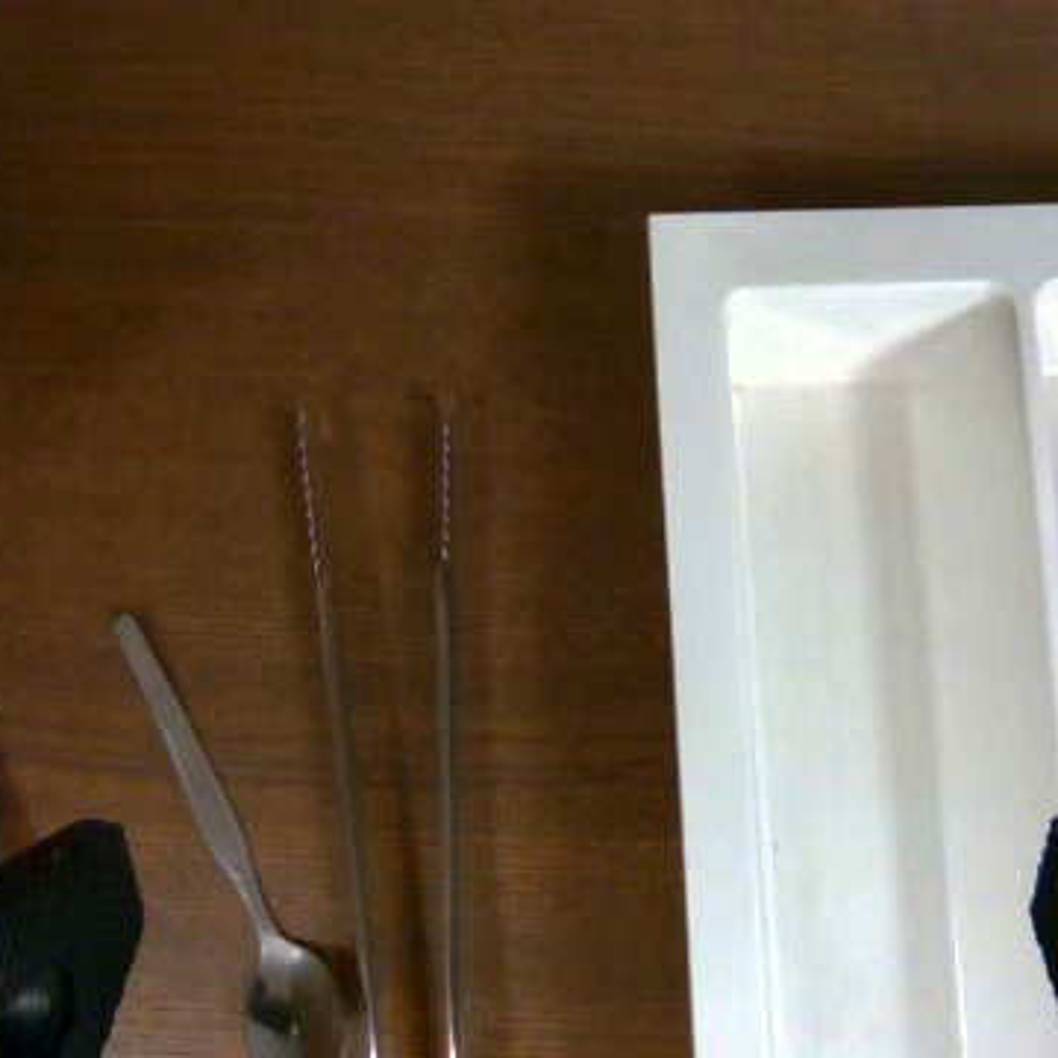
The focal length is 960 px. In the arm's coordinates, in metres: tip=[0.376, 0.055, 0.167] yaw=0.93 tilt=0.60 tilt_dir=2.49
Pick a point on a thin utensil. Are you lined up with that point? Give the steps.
Thin utensil: pixel (318, 568)
Going straight down, the gripper lands at: (587, 740)
Offset right in the picture ≈ -0.077 m
Offset up in the picture ≈ 0.047 m
Picture right, in the arm's axes = (cos(yaw), sin(yaw)) = (cos(0.93), sin(0.93)) = (0.598, 0.802)
Picture up, in the arm's axes = (-sin(yaw), cos(yaw)) = (-0.802, 0.598)
Move = offset right * picture right + offset up * picture up = -0.077 * (0.598, 0.802) + 0.047 * (-0.802, 0.598) = (-0.084, -0.034) m
New position = tip + move = (0.376, 0.055) + (-0.084, -0.034) = (0.292, 0.021) m
Distance to move = sqrt((-0.084)^2 + (-0.034)^2) = 0.091 m
Lined up (within 0.02 m)? 0.091 >= 0.02, so no
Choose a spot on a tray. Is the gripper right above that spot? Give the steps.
Tray: pixel (1056, 583)
Going straight down, the gripper lands at: (587, 740)
Offset right in the picture ≈ 0.112 m
Offset up in the picture ≈ 0.041 m
Picture right, in the arm's axes = (cos(yaw), sin(yaw)) = (cos(0.93), sin(0.93)) = (0.598, 0.802)
Picture up, in the arm's axes = (-sin(yaw), cos(yaw)) = (-0.802, 0.598)
Move = offset right * picture right + offset up * picture up = 0.112 * (0.598, 0.802) + 0.041 * (-0.802, 0.598) = (0.034, 0.114) m
New position = tip + move = (0.376, 0.055) + (0.034, 0.114) = (0.410, 0.169) m
Distance to move = sqrt(0.034^2 + 0.114^2) = 0.119 m
Lined up (within 0.02 m)? 0.119 >= 0.02, so no
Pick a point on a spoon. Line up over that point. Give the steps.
Spoon: pixel (292, 1003)
Going straight down, the gripper lands at: (587, 740)
Offset right in the picture ≈ -0.080 m
Offset up in the picture ≈ -0.071 m
Picture right, in the arm's axes = (cos(yaw), sin(yaw)) = (cos(0.93), sin(0.93)) = (0.598, 0.802)
Picture up, in the arm's axes = (-sin(yaw), cos(yaw)) = (-0.802, 0.598)
Move = offset right * picture right + offset up * picture up = -0.080 * (0.598, 0.802) + (-0.071) * (-0.802, 0.598) = (0.009, -0.107) m
New position = tip + move = (0.376, 0.055) + (0.009, -0.107) = (0.385, -0.052) m
Distance to move = sqrt(0.009^2 + (-0.107)^2) = 0.107 m
Lined up before the move (within 0.02 m)? 0.107 >= 0.02, so no
